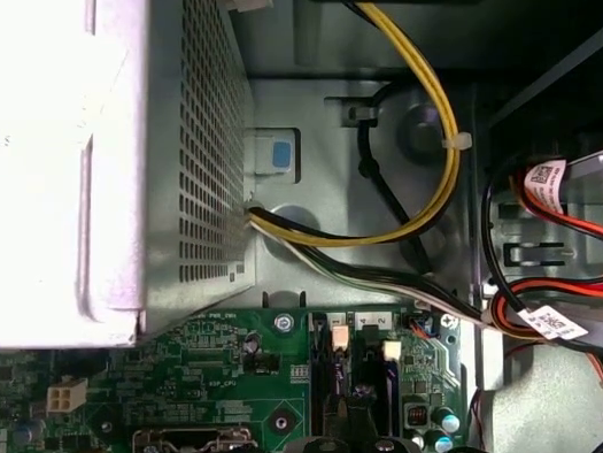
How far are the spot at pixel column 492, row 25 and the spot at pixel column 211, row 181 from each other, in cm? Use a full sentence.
The straight-line distance between the spot at pixel column 492, row 25 and the spot at pixel column 211, row 181 is 12.2 cm.
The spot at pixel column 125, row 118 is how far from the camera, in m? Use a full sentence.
The distance between the lens and the spot at pixel column 125, row 118 is 0.063 m.
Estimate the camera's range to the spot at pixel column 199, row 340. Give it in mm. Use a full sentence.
Measured from the camera, the spot at pixel column 199, row 340 is 201 mm away.
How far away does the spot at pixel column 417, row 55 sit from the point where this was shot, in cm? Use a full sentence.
The spot at pixel column 417, row 55 sits 13.5 cm from the camera.
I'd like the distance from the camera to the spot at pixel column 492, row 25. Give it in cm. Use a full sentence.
From where the picture was taken, the spot at pixel column 492, row 25 is about 16.4 cm away.
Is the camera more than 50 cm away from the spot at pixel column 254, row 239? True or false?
False.
